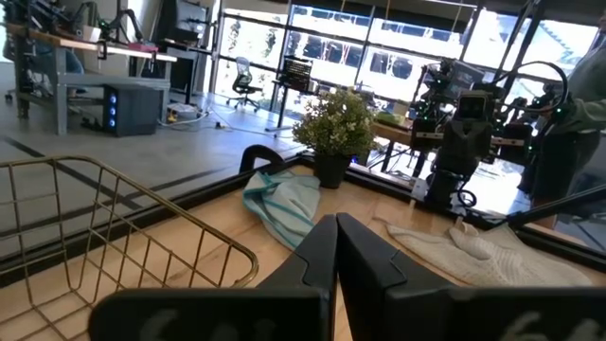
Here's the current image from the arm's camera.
Question: I'd like to know which is nearer the camera: the surface at (184, 56) or the surface at (406, 137).
Answer: surface at (406, 137)

Question: What's the distance to the surface at (427, 41) from the camera position in m? A rough figure will do. Just the number.
Answer: 4.1

Question: Which is closer to where the photo was taken from, the surface at (330, 231) or the surface at (57, 313)?
Answer: surface at (330, 231)

Question: Which one is more distant from the lens: the surface at (167, 321) or the surface at (193, 160)?
Answer: surface at (193, 160)

